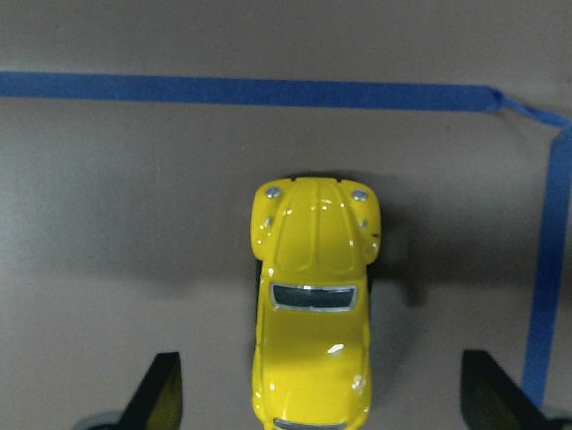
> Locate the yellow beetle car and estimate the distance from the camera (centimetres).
(312, 301), 16.1 centimetres
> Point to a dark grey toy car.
I can't tell, because I don't see any dark grey toy car.
